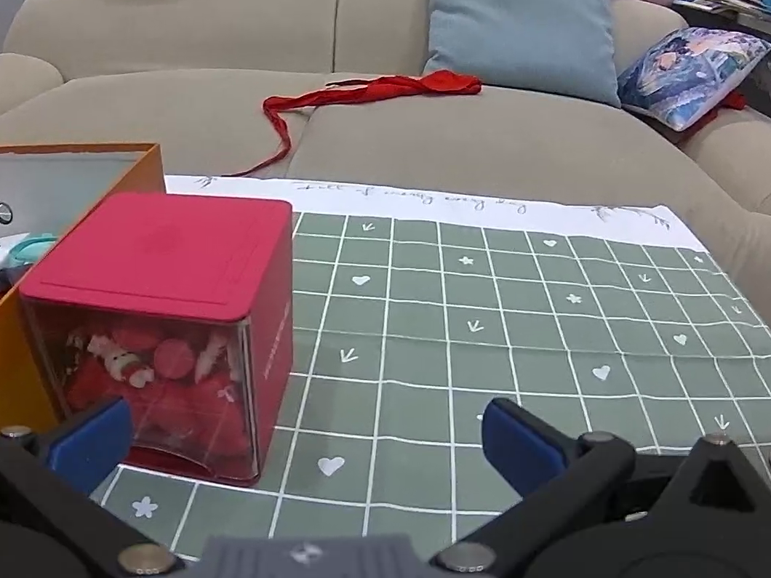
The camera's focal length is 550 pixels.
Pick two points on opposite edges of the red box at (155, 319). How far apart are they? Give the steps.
Physical span ≈ 15.7 cm
Edge pixels: (148, 467), (161, 195)
Apparent span = √((161 - 148)² + (467 - 195)²) = 272 px
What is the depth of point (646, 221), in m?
0.556
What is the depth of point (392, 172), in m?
0.670
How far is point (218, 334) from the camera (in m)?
0.229
